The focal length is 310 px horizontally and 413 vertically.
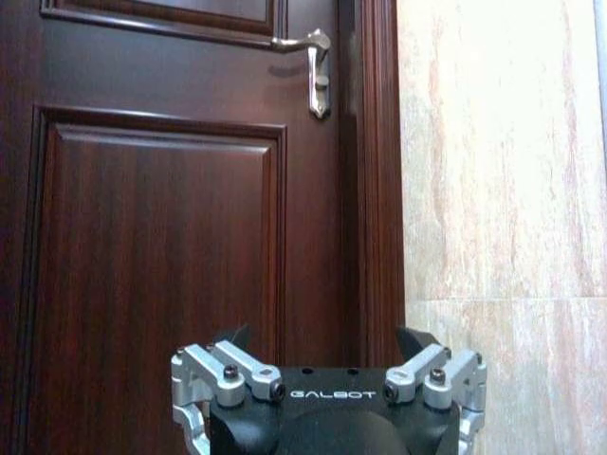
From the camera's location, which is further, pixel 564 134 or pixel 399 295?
pixel 564 134

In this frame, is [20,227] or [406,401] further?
[20,227]

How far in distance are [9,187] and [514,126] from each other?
0.906 m

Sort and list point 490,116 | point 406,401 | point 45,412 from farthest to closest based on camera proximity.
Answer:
1. point 490,116
2. point 45,412
3. point 406,401

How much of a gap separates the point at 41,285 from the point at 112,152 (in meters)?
0.199

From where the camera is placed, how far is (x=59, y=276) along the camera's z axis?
0.509m

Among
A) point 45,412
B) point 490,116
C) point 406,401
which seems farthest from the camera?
point 490,116

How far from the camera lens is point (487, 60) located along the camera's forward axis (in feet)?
2.007

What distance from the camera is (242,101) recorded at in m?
0.598

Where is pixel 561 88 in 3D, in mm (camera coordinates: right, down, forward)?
(526, -217, 641)

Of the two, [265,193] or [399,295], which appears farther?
[265,193]

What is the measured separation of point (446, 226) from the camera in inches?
21.95

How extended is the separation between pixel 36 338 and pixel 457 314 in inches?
27.78

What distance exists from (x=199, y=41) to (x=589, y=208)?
0.815m

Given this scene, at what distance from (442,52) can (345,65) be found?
185mm

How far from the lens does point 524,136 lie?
61.1 cm

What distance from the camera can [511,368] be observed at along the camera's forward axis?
557mm

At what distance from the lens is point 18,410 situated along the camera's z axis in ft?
1.583

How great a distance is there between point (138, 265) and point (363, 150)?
0.422 meters

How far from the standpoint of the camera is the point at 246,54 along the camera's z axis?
1.995ft

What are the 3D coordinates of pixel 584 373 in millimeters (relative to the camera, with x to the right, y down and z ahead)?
(526, 209, 585)

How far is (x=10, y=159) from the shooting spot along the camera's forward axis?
1.659ft

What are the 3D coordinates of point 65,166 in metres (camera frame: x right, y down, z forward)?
(-0.414, -0.079, 0.525)
